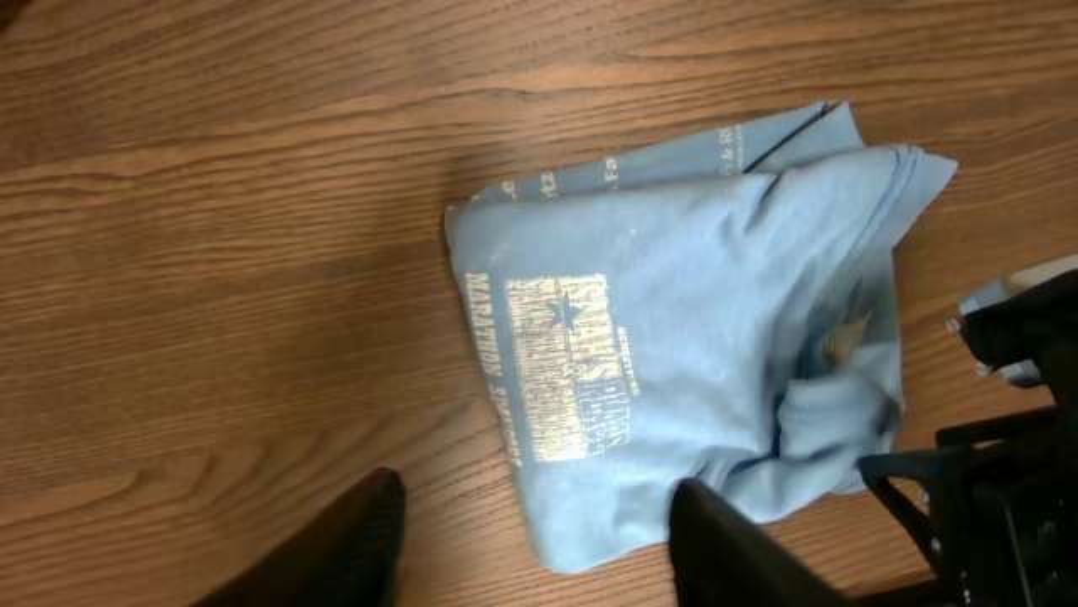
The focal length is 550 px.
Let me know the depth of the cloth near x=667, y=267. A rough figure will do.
26cm
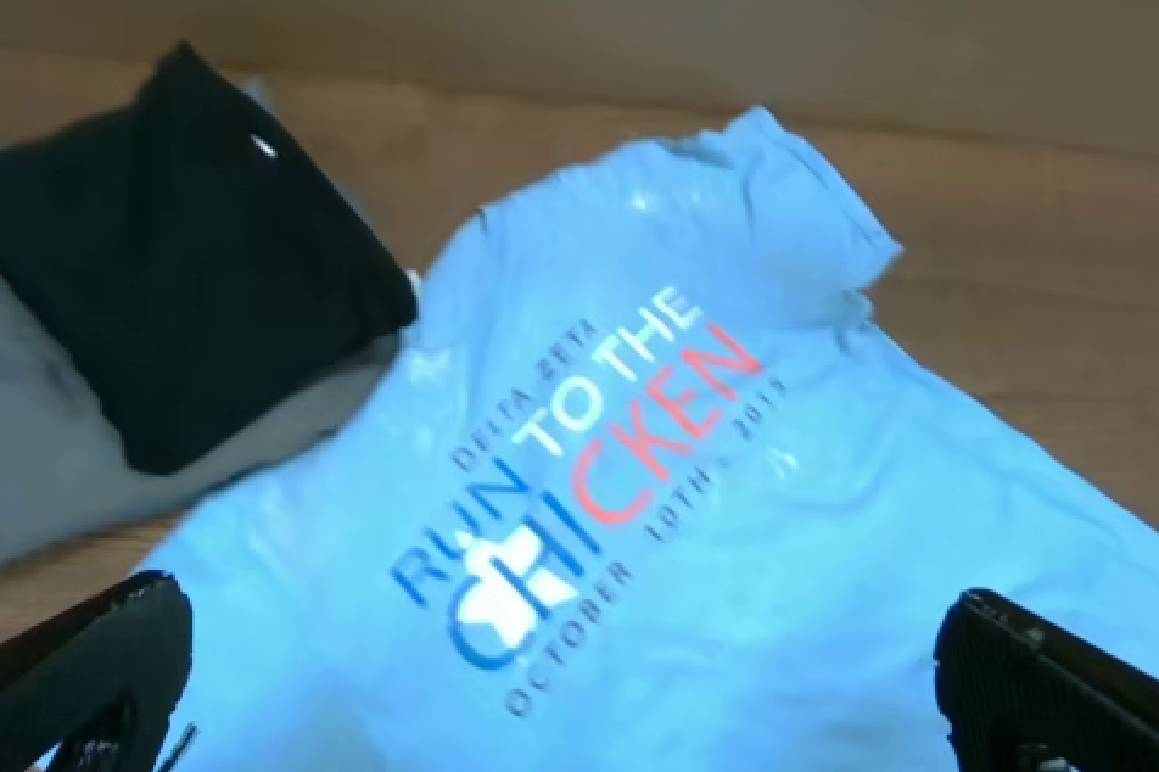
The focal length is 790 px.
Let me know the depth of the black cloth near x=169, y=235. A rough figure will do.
46cm
